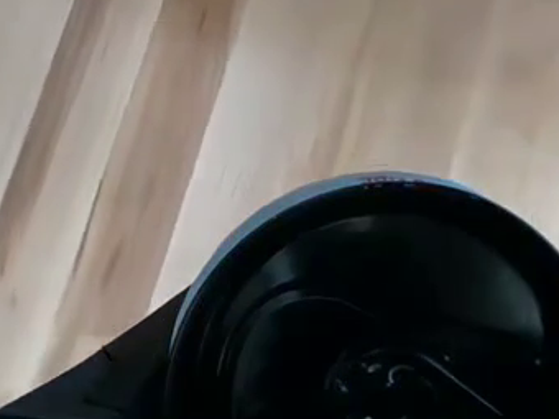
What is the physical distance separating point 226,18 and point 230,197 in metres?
0.099

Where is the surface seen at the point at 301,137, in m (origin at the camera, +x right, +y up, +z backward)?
(0.013, 0.039, -0.292)

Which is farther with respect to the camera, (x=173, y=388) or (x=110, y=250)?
(x=110, y=250)

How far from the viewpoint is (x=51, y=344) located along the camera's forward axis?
279mm

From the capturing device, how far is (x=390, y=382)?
0.071m

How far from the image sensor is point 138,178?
287 mm

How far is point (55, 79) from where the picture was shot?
0.954ft

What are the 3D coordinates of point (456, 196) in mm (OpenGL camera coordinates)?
(24, 2, -72)

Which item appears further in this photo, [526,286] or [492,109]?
[492,109]

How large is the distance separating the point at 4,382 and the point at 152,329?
23.6 cm

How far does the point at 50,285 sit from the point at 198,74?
5.28 inches

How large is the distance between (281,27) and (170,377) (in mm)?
258

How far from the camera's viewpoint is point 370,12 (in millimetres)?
299

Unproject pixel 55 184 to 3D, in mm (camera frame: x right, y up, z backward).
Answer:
(-116, 13, -286)

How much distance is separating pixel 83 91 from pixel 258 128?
9.5 cm

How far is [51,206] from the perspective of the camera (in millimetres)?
285

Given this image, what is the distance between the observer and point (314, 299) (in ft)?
0.244

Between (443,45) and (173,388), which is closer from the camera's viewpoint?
(173,388)

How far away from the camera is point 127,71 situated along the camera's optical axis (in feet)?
0.958

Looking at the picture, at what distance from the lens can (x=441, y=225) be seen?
0.242 feet

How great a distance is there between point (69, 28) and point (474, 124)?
22.7 centimetres
